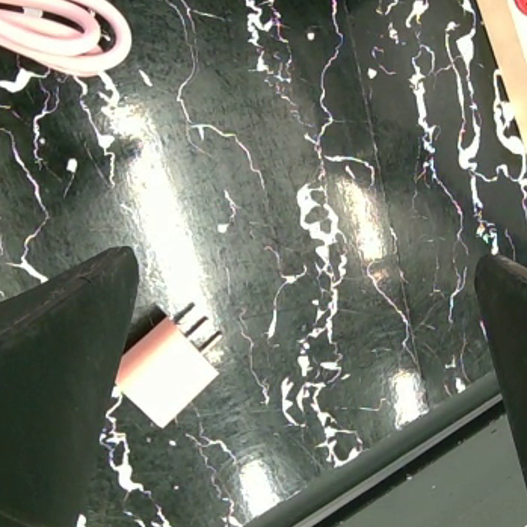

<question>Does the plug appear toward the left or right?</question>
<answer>left</answer>
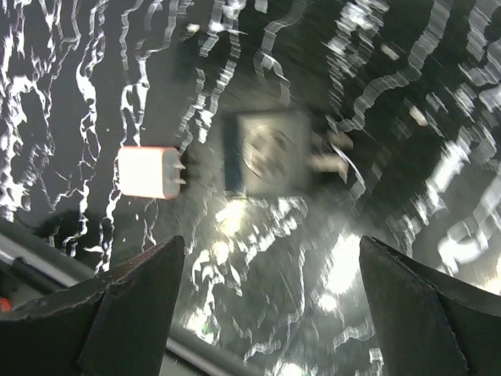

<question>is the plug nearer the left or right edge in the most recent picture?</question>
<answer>left</answer>
